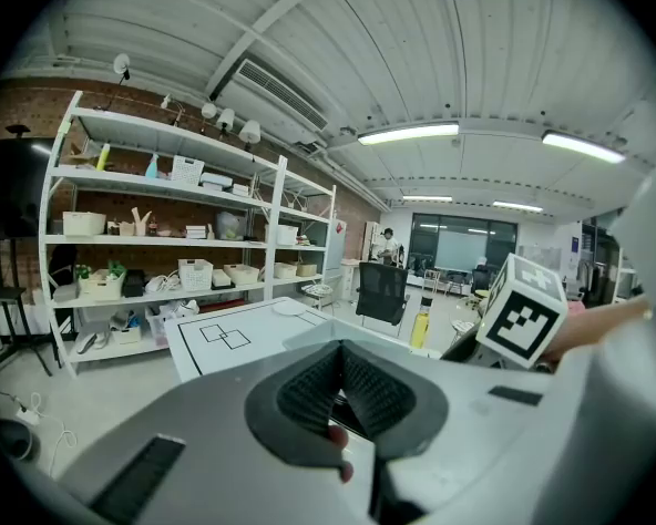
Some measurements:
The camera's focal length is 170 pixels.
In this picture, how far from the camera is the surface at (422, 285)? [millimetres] Roughly 4802 mm from the viewpoint.
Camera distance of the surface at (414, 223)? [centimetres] Looks like 489.3 cm.
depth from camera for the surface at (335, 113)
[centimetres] Somewhere near 185.4 cm.
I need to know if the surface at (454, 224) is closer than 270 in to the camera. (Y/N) Y.
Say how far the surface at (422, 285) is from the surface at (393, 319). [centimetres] Around 396.0 cm, point to point.
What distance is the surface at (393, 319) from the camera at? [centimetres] Somewhere near 158.2 cm.
